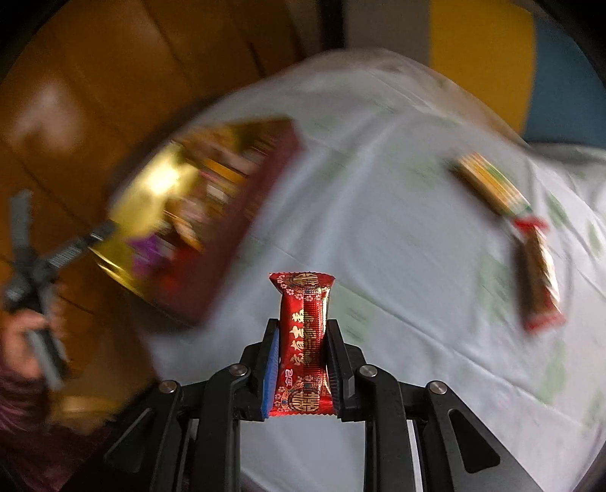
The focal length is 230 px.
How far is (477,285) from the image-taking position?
16.2cm

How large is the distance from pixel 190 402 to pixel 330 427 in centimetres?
12.3

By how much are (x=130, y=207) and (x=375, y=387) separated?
1.478 feet

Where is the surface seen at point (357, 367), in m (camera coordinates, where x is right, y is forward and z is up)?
(0.021, 0.079, -0.038)

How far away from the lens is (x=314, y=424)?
14.5 centimetres

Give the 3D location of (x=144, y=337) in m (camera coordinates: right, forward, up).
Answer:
(-0.186, 0.221, -0.086)

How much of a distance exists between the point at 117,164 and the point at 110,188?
0.193 metres

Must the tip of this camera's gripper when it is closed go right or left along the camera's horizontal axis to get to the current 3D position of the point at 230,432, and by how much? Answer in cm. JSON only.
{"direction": "left", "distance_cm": 2.0}

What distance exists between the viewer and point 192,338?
0.659 ft

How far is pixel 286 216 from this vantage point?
241mm

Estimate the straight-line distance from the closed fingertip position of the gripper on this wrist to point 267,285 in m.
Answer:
0.086

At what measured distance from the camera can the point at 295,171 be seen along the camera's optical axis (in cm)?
27.7

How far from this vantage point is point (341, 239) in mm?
212

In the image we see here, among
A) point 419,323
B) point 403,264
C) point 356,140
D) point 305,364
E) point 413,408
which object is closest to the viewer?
point 413,408

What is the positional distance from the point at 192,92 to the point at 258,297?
1.088 meters

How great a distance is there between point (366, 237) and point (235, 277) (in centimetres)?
13.0

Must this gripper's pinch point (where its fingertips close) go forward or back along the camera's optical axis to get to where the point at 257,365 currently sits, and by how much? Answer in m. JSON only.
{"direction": "back", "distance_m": 0.050}

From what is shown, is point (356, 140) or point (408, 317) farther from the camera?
point (356, 140)

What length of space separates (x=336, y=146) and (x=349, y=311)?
22.3 cm

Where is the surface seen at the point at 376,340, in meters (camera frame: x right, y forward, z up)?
(0.058, 0.165, -0.058)

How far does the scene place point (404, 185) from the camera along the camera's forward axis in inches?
8.88

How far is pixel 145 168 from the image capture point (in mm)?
498

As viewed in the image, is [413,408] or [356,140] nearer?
[413,408]

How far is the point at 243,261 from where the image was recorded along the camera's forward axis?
22.9cm

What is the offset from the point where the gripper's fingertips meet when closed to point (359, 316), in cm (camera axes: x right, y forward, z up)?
(4.5, 4.8, -0.4)

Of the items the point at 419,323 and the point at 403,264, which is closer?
the point at 419,323

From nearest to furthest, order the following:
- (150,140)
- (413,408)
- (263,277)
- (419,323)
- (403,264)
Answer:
(413,408) < (419,323) < (403,264) < (263,277) < (150,140)
